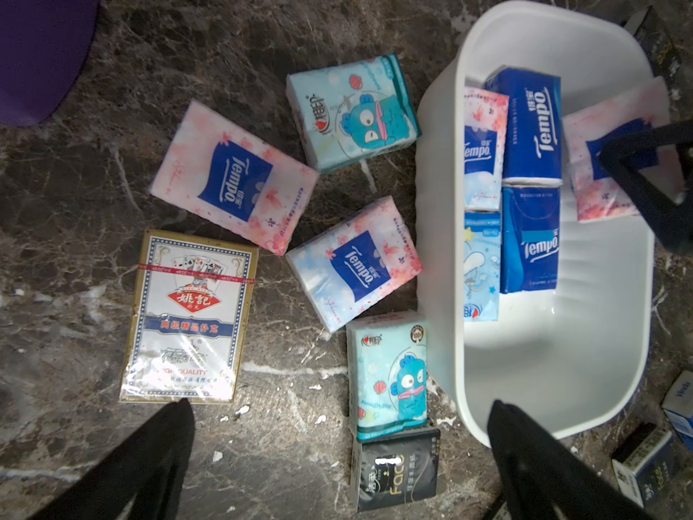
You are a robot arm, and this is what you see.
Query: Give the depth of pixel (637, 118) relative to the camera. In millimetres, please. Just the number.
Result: 191
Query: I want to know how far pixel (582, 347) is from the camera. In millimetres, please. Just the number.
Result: 239
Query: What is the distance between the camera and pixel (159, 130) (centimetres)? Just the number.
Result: 16.7
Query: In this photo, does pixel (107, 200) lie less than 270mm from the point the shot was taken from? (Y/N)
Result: Y
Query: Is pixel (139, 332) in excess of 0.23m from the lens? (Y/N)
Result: N
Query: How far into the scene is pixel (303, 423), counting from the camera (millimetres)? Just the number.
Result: 207
